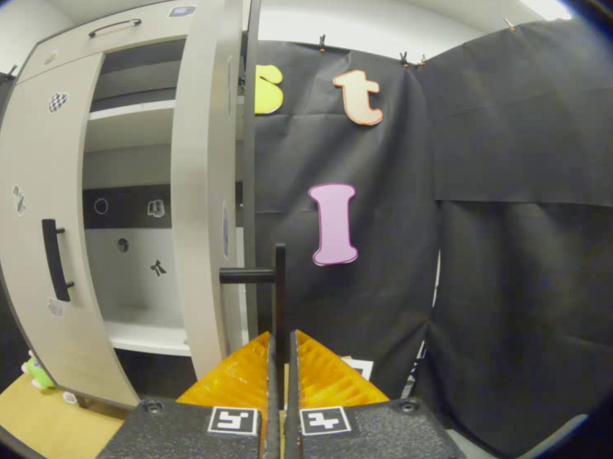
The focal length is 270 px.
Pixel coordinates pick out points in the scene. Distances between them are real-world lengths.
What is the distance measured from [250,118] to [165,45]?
26.2cm

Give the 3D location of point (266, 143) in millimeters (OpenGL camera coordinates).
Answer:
(-131, 334, -858)

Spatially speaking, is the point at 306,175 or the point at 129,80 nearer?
the point at 129,80

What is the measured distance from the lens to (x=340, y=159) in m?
0.920

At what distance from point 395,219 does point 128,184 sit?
894mm

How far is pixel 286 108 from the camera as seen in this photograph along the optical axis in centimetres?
86.9

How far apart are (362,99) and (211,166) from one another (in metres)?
1.007

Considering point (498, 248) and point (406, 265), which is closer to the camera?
point (498, 248)

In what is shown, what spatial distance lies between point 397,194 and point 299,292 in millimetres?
552

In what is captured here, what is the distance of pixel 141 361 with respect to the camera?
0.564 meters

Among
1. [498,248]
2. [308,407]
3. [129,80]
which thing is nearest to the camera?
[308,407]

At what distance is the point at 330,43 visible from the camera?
0.905m

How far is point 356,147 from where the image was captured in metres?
0.924

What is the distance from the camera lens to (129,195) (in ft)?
1.930

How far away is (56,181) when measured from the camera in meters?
0.269

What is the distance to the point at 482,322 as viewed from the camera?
31.22 inches

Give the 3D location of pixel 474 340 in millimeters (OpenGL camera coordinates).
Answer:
(677, -485, -817)

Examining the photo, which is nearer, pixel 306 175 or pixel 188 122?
pixel 188 122

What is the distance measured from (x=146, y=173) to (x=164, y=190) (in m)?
0.075

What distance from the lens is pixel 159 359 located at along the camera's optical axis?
1.967ft

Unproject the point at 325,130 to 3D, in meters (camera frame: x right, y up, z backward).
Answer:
(0.075, 0.401, -0.891)

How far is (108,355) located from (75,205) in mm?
312

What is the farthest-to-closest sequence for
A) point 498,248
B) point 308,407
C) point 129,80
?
point 498,248 → point 129,80 → point 308,407
